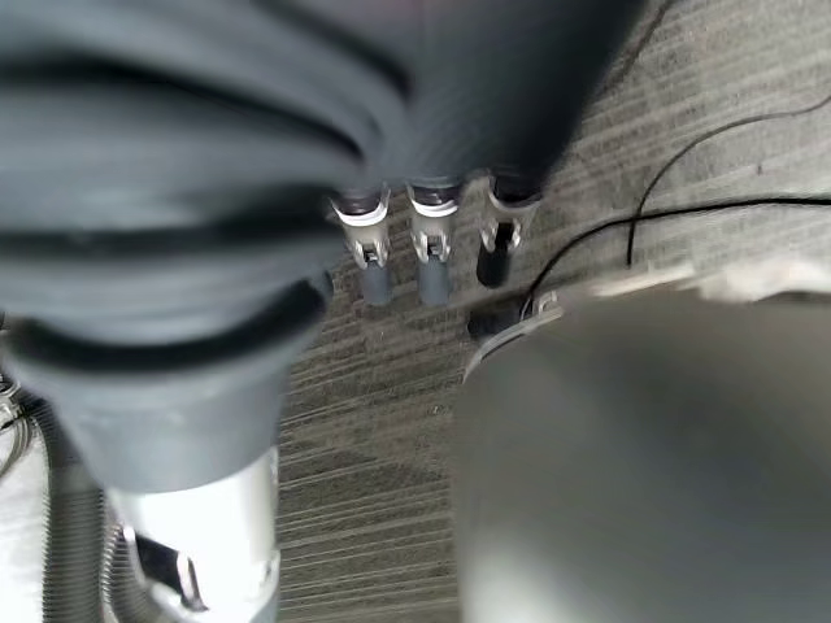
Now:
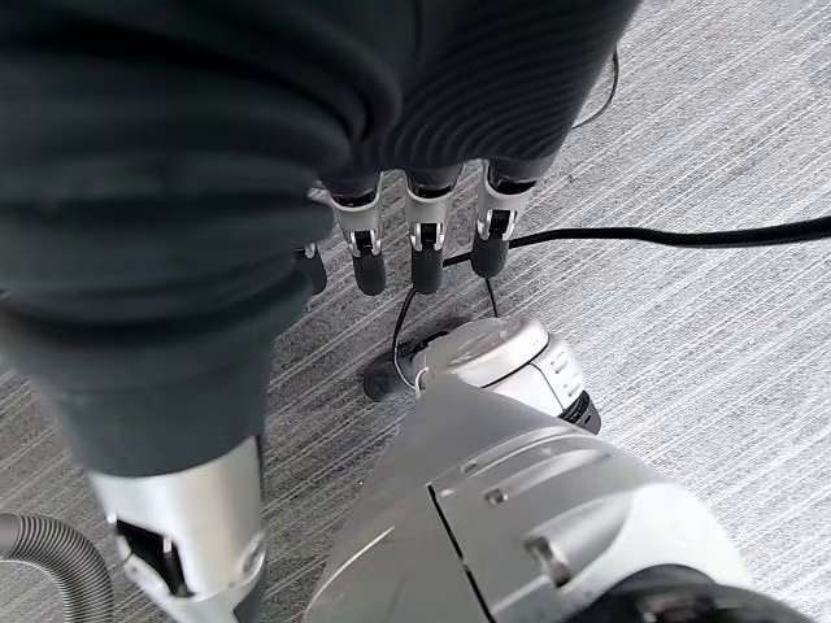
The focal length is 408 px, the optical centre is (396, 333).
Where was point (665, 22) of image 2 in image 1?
out of view
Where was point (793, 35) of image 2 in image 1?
out of view
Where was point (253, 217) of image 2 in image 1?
on the gripper
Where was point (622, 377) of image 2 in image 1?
hidden
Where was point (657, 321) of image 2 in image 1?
hidden
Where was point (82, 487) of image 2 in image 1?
hidden
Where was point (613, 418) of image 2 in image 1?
hidden
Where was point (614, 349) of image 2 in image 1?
hidden
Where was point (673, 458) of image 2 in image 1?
hidden
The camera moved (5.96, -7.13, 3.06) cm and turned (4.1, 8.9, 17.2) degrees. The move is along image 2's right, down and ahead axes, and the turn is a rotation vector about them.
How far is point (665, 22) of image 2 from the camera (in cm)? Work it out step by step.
Match in image 1: out of view, so can't triangulate
Depth by eye ≈ 53.2 cm
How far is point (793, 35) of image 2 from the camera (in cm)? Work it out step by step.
Match in image 1: out of view, so can't triangulate
Depth by eye ≈ 52.1 cm
